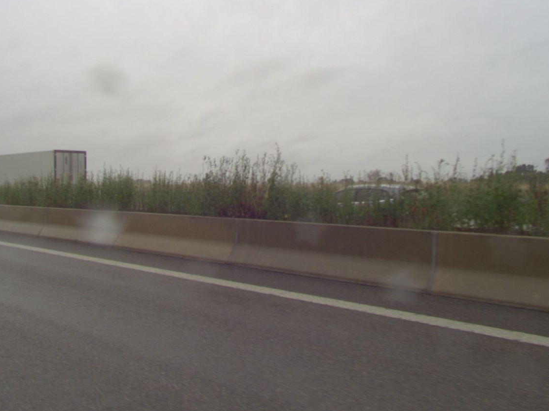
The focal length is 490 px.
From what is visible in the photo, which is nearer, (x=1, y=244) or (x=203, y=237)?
(x=203, y=237)

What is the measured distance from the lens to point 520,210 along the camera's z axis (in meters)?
6.73

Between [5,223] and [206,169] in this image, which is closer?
[206,169]

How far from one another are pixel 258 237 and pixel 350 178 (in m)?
1.97

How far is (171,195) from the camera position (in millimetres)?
11241

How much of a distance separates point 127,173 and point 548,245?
31.0 ft

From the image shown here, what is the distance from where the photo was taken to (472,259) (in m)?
6.26

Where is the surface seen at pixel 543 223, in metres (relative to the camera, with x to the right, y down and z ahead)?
(3.49, 0.23, 6.59)

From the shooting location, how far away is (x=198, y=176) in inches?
433

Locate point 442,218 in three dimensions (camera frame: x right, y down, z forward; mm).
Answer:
(2622, 182, 7817)

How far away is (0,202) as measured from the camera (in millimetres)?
15748

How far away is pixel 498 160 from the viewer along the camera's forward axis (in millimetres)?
6928

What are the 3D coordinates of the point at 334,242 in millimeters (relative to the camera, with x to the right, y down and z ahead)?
(900, 547, 7514)

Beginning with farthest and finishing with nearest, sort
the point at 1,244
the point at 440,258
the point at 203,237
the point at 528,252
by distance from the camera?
1. the point at 1,244
2. the point at 203,237
3. the point at 440,258
4. the point at 528,252

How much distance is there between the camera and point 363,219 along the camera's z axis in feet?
27.0

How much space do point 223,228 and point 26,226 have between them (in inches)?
300

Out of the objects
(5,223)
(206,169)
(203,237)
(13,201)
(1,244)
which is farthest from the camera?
(13,201)

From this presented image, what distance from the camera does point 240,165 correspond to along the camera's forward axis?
10.2 metres

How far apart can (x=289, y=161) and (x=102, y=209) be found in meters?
5.97

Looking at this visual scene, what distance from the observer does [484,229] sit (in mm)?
6904

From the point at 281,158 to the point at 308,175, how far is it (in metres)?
0.85

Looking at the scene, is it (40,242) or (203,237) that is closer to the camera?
(203,237)

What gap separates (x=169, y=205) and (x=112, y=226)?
1407 mm
